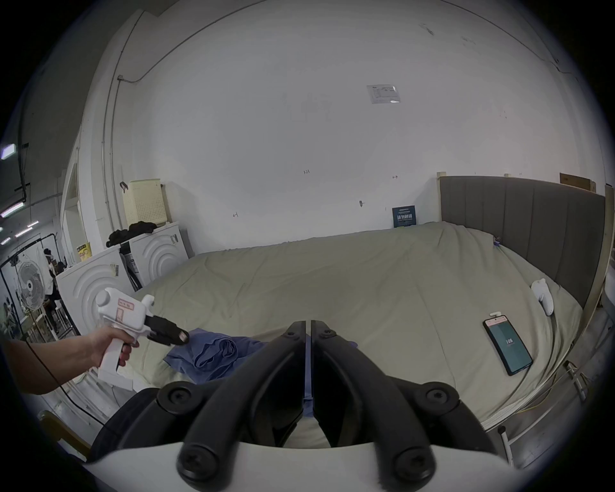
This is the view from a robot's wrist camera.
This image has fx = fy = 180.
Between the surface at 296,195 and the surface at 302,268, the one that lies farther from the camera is the surface at 296,195.
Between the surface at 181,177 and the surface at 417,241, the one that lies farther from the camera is the surface at 181,177.
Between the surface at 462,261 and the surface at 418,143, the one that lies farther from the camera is the surface at 418,143.
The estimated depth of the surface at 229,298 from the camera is 24.5in.
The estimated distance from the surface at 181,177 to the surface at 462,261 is 82.6in.
